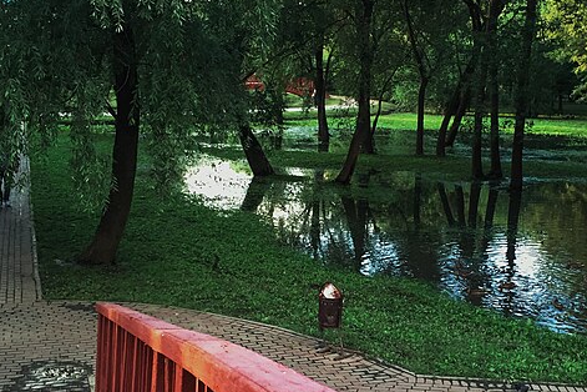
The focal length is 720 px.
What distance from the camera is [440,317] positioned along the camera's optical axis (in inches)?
470

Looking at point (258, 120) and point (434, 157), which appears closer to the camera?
point (258, 120)

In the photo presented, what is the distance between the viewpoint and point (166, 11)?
1055cm

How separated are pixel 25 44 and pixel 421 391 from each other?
7443 mm

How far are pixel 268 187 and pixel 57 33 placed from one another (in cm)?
1688

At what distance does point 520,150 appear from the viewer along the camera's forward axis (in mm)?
28233

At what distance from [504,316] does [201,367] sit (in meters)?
11.1

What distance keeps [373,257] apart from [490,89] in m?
14.5

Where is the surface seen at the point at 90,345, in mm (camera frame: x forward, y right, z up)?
(10045, -2775, -2048)

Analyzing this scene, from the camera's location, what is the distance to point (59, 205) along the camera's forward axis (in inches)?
835

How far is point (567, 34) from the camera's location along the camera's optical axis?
161 ft

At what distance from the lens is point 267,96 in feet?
92.3

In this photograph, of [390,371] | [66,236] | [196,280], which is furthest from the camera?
[66,236]

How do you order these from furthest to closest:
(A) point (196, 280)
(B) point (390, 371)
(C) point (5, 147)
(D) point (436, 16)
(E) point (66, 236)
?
(D) point (436, 16)
(E) point (66, 236)
(A) point (196, 280)
(C) point (5, 147)
(B) point (390, 371)

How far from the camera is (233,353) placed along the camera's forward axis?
2.07 meters

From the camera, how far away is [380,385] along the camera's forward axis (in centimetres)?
866

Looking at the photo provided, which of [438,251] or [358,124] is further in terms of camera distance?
[358,124]

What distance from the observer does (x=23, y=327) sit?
10.9m

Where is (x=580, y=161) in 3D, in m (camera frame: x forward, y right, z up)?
(39.35, 15.91, 1.92)

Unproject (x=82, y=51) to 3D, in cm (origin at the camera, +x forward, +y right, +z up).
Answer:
(1156, -320, 219)

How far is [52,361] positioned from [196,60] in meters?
5.44

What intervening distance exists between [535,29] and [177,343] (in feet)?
88.9

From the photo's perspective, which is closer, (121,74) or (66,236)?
(121,74)
